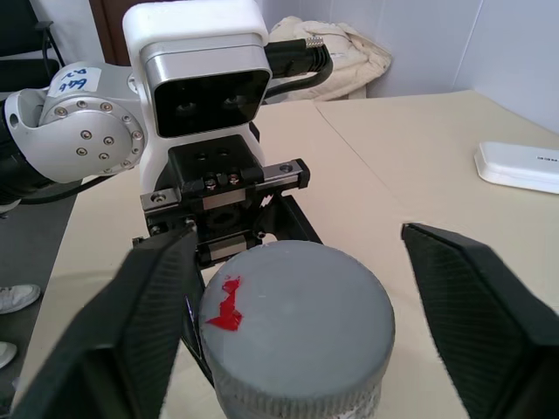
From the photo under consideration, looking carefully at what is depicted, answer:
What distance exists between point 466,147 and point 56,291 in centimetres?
59.1

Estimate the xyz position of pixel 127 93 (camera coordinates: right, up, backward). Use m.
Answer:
(-0.088, 0.069, -0.205)

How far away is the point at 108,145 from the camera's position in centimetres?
20.8

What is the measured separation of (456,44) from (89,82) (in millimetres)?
822

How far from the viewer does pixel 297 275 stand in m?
0.095

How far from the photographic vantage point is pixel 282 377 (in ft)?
0.243

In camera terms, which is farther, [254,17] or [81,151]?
[81,151]

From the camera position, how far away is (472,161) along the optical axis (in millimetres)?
516

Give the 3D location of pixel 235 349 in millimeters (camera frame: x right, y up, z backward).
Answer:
(-9, -32, -79)

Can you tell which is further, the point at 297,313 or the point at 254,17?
the point at 254,17

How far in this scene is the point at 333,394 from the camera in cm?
7.2

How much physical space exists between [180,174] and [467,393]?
11.8 centimetres

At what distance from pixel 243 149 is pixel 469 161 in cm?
47.8

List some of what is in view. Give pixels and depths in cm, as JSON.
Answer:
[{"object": "ridged grey lid", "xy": [297, 327], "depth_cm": 8.3}]

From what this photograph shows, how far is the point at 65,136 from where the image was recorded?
19.8 cm

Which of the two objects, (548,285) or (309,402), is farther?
(548,285)

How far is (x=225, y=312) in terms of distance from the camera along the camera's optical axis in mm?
87

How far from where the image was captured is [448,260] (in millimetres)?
78
